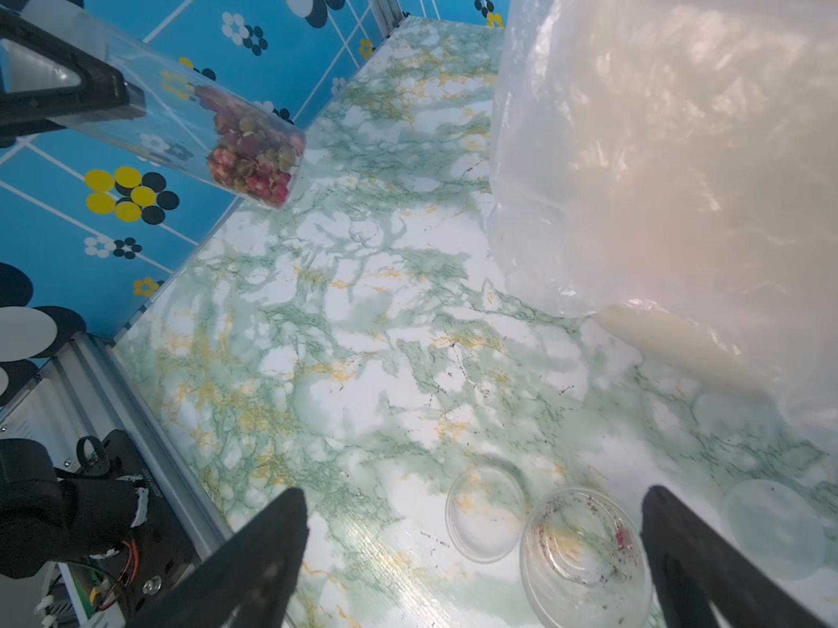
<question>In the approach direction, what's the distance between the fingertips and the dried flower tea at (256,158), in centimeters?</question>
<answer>Along where the gripper points, the separation between its tips and the dried flower tea at (256,158) is 19.0 cm.</answer>
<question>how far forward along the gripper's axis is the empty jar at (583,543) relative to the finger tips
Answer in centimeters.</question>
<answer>Only counting the approach direction, the empty jar at (583,543) is forward of the fingertip plane by 10.4 cm.</answer>
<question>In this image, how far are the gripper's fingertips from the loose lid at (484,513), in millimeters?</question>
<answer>The distance from the fingertips to the loose lid at (484,513) is 228 mm.</answer>
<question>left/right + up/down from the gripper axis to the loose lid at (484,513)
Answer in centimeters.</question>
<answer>To line the gripper up with the loose lid at (484,513) in its own frame, it should move 1.4 cm to the right and 18.8 cm down.</answer>
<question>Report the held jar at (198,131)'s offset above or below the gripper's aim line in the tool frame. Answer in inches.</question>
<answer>The up/down offset of the held jar at (198,131) from the tool axis, in the gripper frame, is 3.2 in up.</answer>
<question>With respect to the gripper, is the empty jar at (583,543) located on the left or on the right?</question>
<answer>Horizontally, the empty jar at (583,543) is offset from the gripper to the right.</answer>
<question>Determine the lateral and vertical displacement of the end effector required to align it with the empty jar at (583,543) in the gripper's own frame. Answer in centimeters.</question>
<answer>The alignment correction needed for the empty jar at (583,543) in gripper coordinates is 9.0 cm to the right and 18.5 cm down.</answer>
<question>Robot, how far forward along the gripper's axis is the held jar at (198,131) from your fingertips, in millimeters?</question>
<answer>Only counting the approach direction, the held jar at (198,131) is forward of the fingertip plane by 174 mm.</answer>
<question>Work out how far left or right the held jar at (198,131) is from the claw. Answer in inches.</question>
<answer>The arm's lateral step to align the jaws with the held jar at (198,131) is 6.6 in to the left.</answer>
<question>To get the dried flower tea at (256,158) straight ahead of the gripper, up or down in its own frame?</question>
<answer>In the end effector's frame, the vertical direction toward the dried flower tea at (256,158) is up.</answer>
